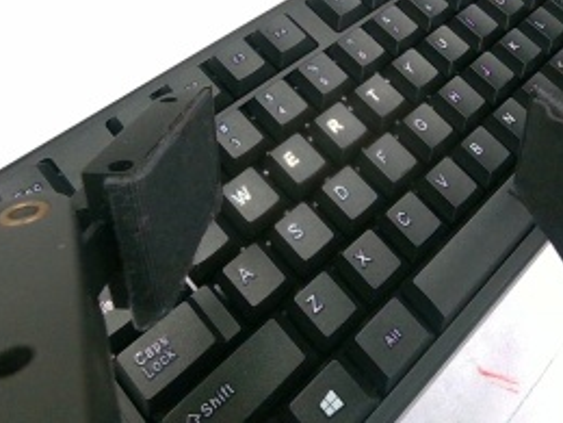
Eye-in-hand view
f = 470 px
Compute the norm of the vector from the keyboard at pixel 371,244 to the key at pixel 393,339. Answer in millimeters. 27 millimeters
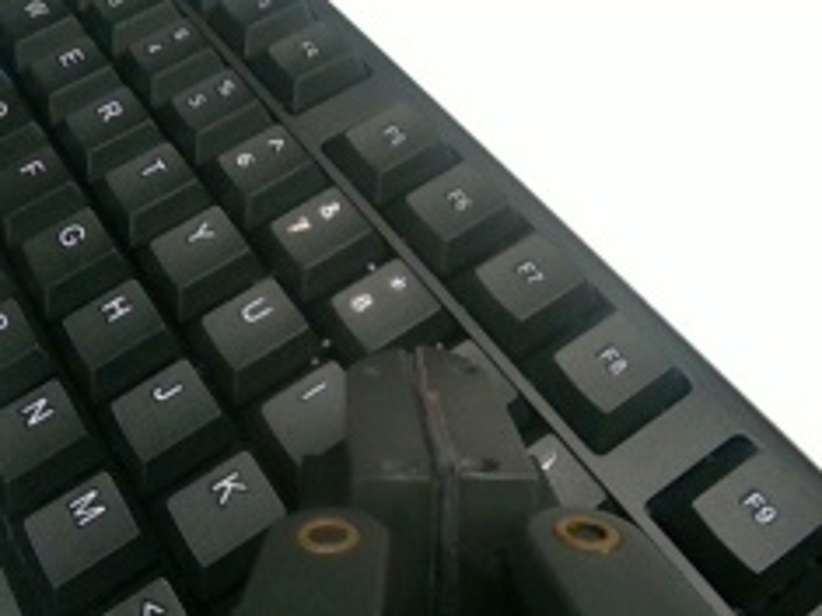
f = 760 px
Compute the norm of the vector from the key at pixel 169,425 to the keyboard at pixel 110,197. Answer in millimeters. 49 millimeters
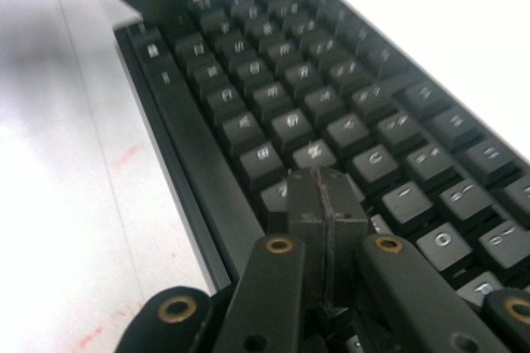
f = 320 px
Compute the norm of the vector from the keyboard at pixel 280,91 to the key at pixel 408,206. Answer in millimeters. 75 millimeters
